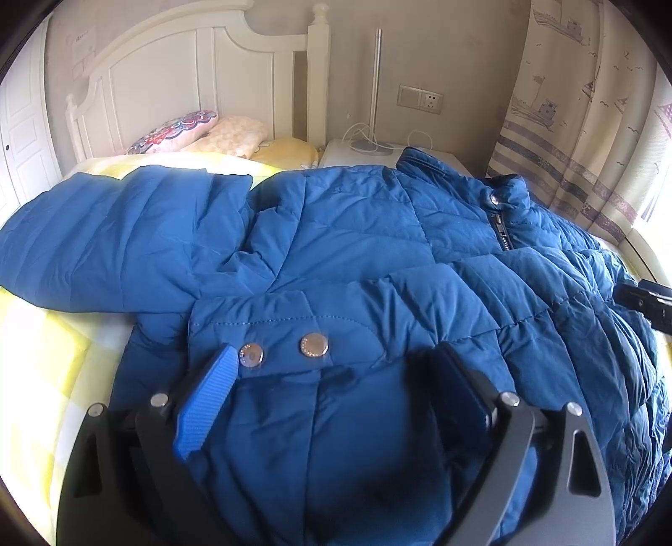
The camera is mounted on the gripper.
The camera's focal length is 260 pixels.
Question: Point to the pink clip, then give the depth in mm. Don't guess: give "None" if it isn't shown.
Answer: None

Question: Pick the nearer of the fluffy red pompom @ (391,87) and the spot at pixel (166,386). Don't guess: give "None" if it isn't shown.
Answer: None

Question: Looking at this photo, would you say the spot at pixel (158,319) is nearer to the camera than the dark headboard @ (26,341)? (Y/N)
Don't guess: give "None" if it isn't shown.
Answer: None

